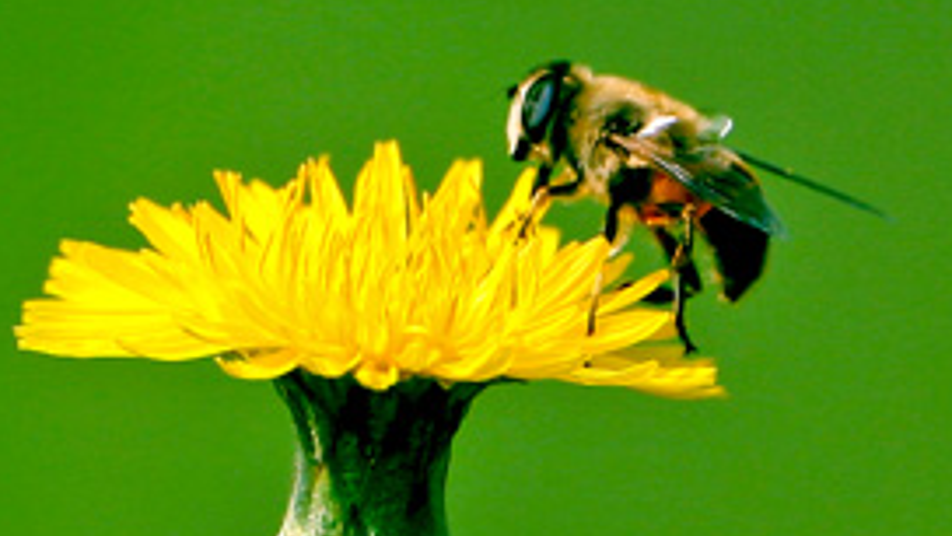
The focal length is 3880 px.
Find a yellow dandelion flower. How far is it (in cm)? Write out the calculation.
Location: (362, 292)
Endpoints: (54, 271), (712, 362)
Span in pixels = √((712 - 54)² + (362 - 271)²) = 664 px
Actual span ≈ 2.7 cm
Depth = focal length × actual span / span in pixels = 3880 × 2.7 / 664 = 15.8 cm
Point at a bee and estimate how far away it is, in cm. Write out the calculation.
Location: (652, 173)
Endpoints: (509, 89), (771, 243)
Span in pixels = √((771 - 509)² + (243 - 89)²) = 304 px
Actual span ≈ 1.5 cm
Depth = focal length × actual span / span in pixels = 3880 × 1.5 / 304 = 19.1 cm
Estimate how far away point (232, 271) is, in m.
0.16
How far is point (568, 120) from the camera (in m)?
0.19
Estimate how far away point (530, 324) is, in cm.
16.0
